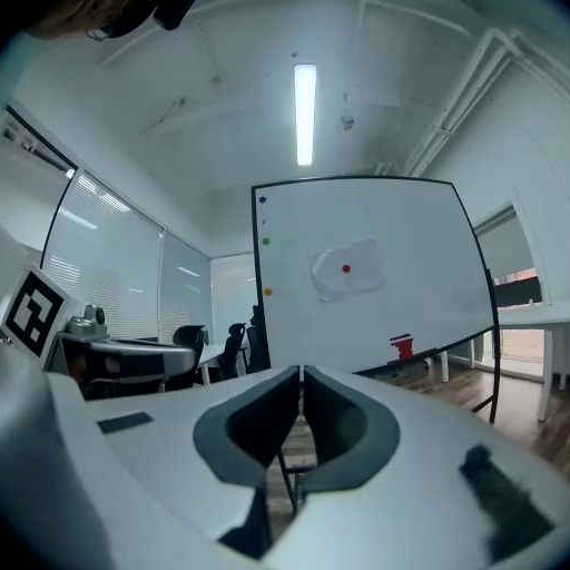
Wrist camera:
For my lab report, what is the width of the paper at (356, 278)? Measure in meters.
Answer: 0.199 m
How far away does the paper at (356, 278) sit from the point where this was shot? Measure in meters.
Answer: 0.649 m
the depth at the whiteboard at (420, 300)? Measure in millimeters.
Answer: 628 mm
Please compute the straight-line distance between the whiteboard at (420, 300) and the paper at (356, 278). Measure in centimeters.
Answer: 30.0 cm
